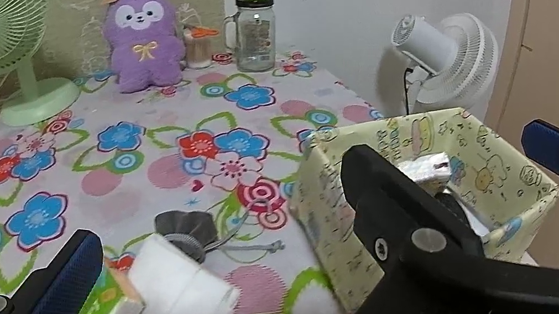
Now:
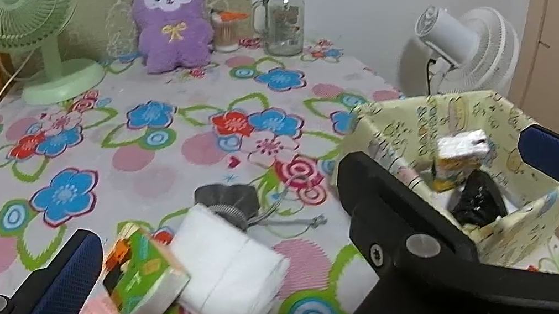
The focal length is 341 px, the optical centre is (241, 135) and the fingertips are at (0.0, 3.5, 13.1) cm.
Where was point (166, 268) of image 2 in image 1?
[121, 297]
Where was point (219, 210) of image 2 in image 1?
[175, 239]
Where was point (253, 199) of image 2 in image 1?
[209, 226]
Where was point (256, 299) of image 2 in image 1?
out of view
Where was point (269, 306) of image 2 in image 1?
out of view
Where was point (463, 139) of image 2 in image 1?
[424, 163]
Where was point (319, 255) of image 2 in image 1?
[275, 281]
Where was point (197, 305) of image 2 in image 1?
out of view
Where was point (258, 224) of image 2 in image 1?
[217, 250]
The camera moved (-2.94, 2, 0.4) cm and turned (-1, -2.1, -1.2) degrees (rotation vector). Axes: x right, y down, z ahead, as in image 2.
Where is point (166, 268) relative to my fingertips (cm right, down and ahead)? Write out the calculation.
Match in image 1: (121, 297)
Lens distortion: too large to triangulate
Estimated depth ≈ 21.1 cm
Right of the camera ≈ -5.0 cm
Down from the camera ≈ 8.8 cm
From the fingertips = (right, down, depth) − fingertips = (-5.0, 8.8, 21.1) − (0.0, 3.5, 13.1) = (-5.0, 5.3, 8.0) cm
Is that point where the fingertips would close? no
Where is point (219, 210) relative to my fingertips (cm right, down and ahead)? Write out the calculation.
Match in image 1: (175, 239)
Lens distortion: too large to triangulate
Estimated depth ≈ 27.0 cm
Right of the camera = (x − centre x) × depth ÷ focal length = (219 − 241) × 27.0 ÷ 341 = -1.7 cm
Down from the camera = (y − centre y) × depth ÷ focal length = (210 − 135) × 27.0 ÷ 341 = 5.9 cm
From the fingertips = (right, down, depth) − fingertips = (-1.7, 5.9, 27.0) − (0.0, 3.5, 13.1) = (-1.7, 2.4, 13.9) cm
Is that point where the fingertips would close? no
